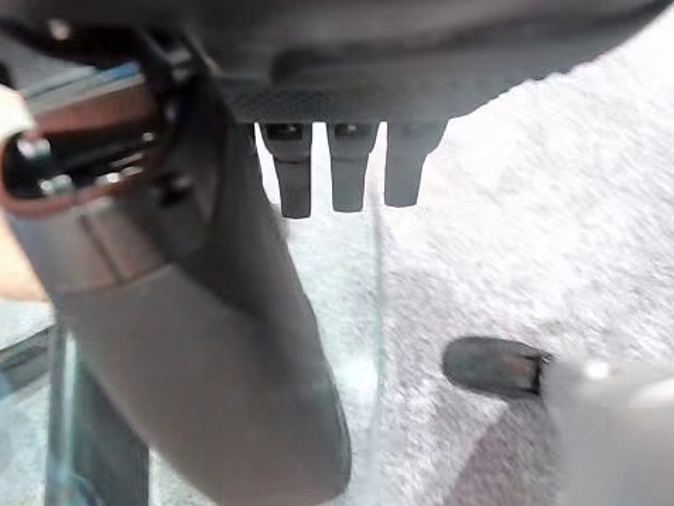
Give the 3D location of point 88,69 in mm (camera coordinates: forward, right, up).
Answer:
(53, -32, 24)

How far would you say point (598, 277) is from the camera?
566mm

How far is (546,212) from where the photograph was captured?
59.3 cm

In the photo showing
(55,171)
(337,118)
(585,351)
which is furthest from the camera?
(585,351)

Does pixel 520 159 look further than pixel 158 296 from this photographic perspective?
Yes

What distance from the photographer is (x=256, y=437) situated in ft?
0.287

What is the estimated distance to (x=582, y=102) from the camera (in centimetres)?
60.8

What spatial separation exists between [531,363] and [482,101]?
55.0 cm

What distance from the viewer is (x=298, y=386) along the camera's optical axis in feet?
0.295

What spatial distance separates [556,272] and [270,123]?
0.574 meters

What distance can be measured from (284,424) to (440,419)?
1.780 feet

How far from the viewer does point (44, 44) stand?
50 mm

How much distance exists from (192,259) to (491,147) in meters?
0.632

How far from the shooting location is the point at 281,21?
51 mm

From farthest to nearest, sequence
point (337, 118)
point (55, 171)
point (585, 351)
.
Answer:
point (585, 351) > point (337, 118) > point (55, 171)

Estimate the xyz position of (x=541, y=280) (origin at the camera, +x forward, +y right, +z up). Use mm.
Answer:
(580, 263, -35)

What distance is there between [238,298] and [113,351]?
0.84 inches

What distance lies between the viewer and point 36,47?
0.163ft

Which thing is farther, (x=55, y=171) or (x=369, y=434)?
(x=369, y=434)

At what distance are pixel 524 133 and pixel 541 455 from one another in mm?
420

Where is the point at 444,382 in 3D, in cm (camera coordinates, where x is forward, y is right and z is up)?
(58.7, 14.0, -17.1)

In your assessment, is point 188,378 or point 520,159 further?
point 520,159

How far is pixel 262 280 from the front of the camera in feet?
0.246
